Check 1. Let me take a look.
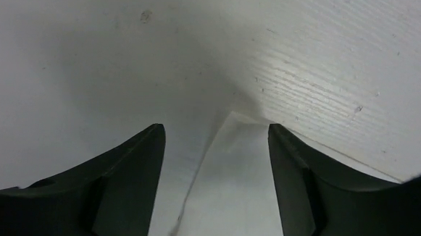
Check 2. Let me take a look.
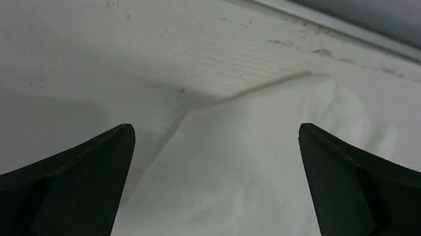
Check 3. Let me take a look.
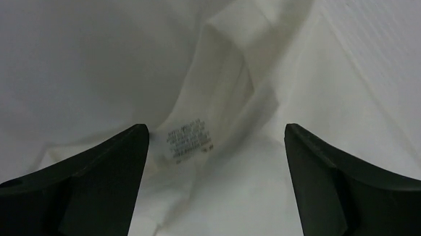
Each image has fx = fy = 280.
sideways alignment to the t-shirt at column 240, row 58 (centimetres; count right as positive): 1.4
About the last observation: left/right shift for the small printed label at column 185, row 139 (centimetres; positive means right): -1.7
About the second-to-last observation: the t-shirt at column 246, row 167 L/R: right
